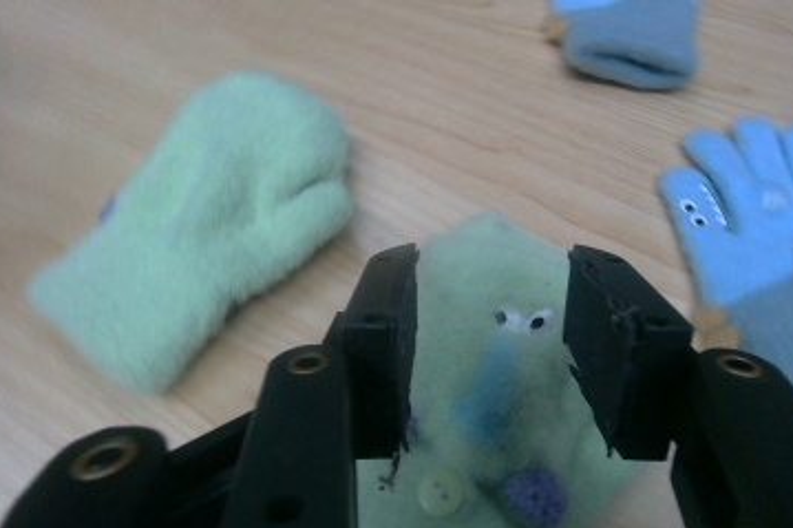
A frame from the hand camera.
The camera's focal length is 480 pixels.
**Question:** With image rows numbered from the top starting at zero, is the row number of the face mitten near column 233, row 204 larger than that of the pale green mitten near column 506, row 467?
Options: no | yes
**Answer:** no

**Question:** If the image were flipped left-to-right, on which side of the pale green mitten near column 506, row 467 would the face mitten near column 233, row 204 be, right or left?
Options: right | left
**Answer:** right

**Question:** Which side of the face mitten near column 233, row 204, left or right in the image, would need padding to protect it from a sideways knock against the pale green mitten near column 506, row 467?
Options: left | right
**Answer:** right

**Question:** In a depth visualization where nearer surfaces are drawn brighter, which would appear darker, the face mitten near column 233, row 204 or the pale green mitten near column 506, row 467?
Options: the pale green mitten | the face mitten
**Answer:** the face mitten

